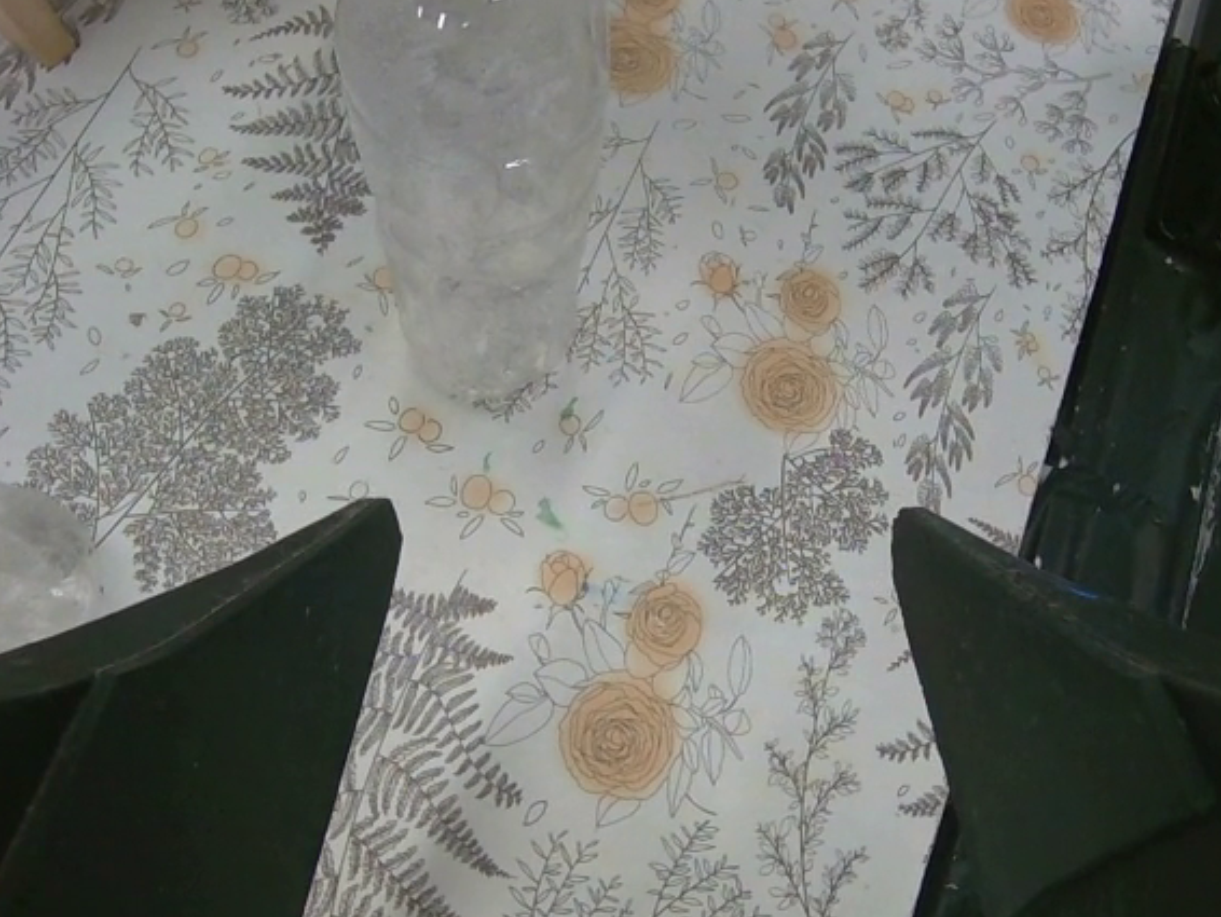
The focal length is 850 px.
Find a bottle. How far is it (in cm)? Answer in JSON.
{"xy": [473, 48], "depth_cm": 16.5}
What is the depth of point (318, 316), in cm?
32.3
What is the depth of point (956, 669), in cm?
12.4
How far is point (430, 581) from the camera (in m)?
0.29
